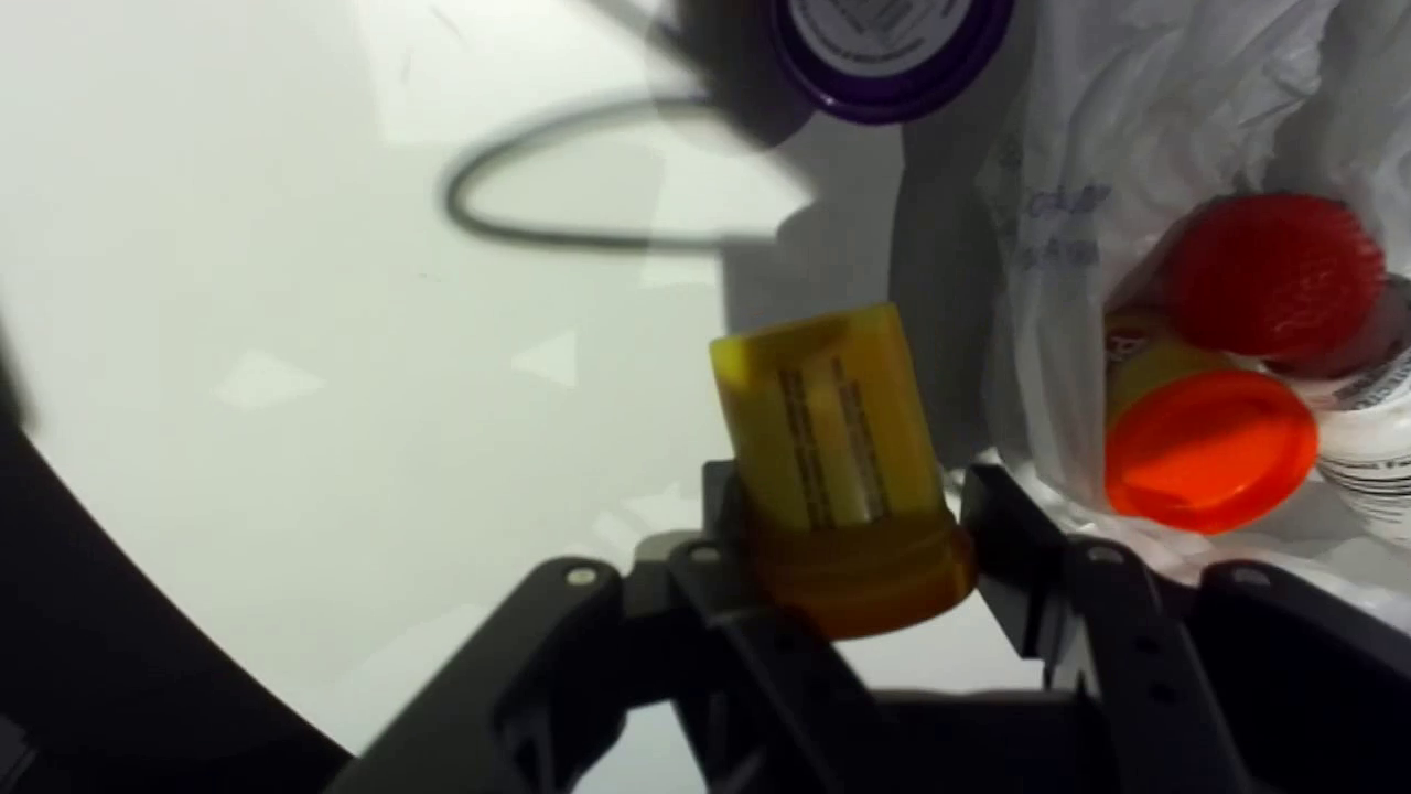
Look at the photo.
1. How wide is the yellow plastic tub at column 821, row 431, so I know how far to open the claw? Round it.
4 cm
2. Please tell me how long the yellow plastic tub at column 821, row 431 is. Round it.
6 cm
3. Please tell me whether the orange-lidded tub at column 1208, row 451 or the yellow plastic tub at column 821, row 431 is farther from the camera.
the orange-lidded tub
